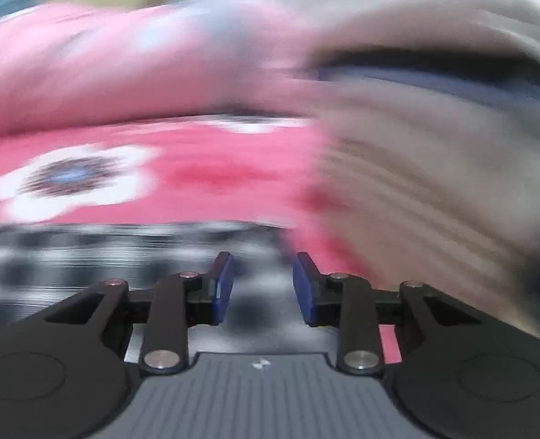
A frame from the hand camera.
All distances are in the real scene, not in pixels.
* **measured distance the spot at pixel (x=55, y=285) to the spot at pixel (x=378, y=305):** 21.7 cm
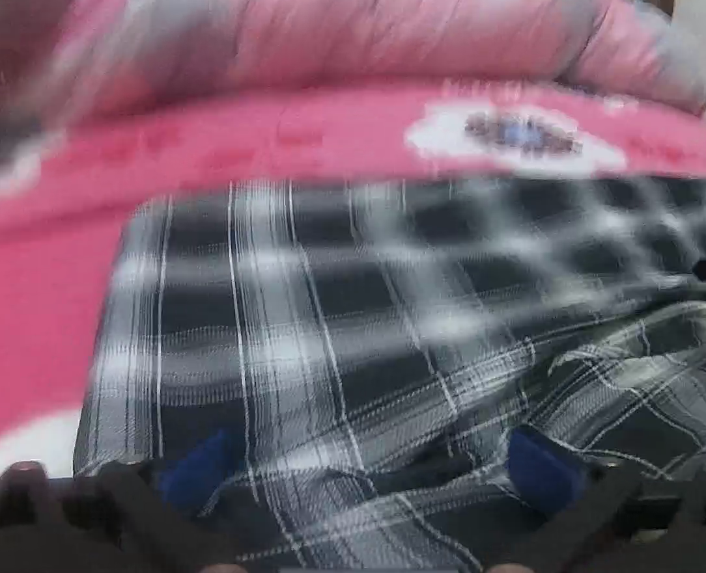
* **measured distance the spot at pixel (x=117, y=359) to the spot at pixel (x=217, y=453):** 6.8 cm
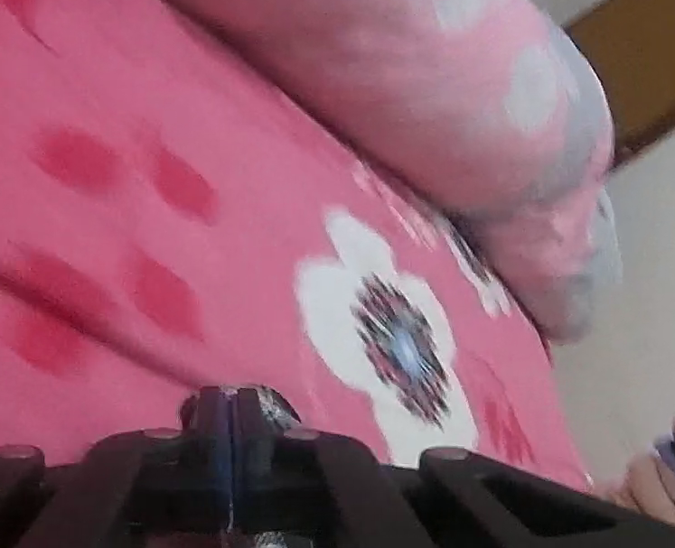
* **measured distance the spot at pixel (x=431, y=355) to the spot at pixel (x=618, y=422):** 134.9 cm
